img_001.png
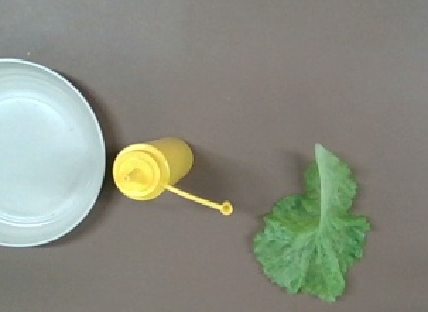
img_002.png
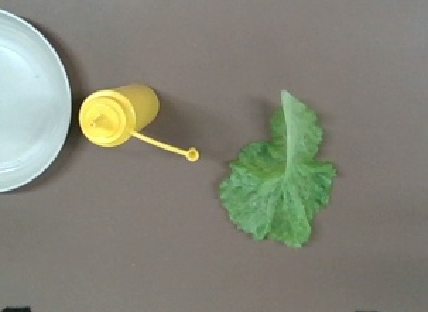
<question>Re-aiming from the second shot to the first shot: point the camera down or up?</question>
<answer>up</answer>
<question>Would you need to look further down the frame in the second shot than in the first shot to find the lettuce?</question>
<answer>no</answer>
